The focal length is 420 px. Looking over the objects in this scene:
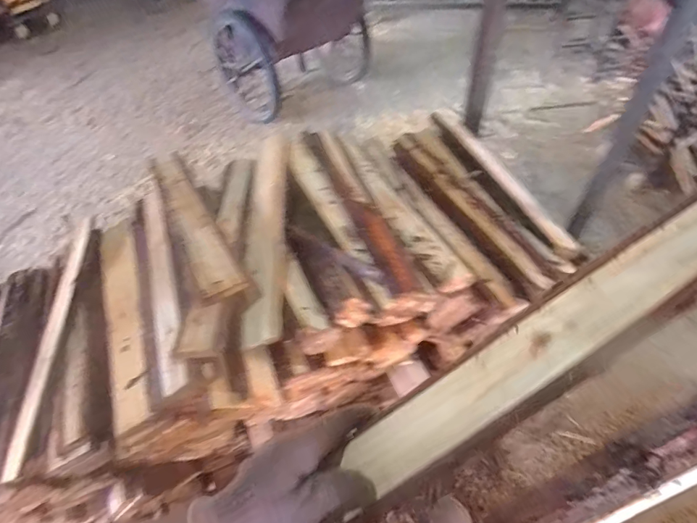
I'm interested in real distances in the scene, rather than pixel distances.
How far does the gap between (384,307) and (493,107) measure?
96.70 inches

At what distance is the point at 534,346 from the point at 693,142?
218.7cm

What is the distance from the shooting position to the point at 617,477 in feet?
0.796

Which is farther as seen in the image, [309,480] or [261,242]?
[261,242]

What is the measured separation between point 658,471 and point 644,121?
2400 millimetres

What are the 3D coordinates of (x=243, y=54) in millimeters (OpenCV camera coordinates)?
(-625, -1227, 2480)

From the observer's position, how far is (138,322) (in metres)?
0.695

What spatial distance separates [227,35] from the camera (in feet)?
8.245

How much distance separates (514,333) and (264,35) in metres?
2.364

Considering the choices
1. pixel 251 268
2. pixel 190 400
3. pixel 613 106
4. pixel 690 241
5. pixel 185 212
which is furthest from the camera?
pixel 613 106

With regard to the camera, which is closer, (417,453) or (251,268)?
(417,453)

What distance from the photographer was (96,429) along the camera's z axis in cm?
62.1

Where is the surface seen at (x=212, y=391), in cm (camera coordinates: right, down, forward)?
(-18.1, 17.3, 55.7)

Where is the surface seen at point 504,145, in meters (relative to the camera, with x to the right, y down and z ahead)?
(0.980, -0.730, 2.625)

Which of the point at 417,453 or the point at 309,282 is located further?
the point at 309,282

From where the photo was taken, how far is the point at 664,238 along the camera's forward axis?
12.31 inches

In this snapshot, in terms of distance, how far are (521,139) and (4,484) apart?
2.791 meters

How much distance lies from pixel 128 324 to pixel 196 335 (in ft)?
0.691

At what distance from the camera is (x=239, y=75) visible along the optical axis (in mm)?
2623

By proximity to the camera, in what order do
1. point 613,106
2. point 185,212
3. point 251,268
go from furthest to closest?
point 613,106 → point 185,212 → point 251,268

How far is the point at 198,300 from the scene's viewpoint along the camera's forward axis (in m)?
0.608

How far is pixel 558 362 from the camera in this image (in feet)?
1.033

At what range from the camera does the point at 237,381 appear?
56.3cm
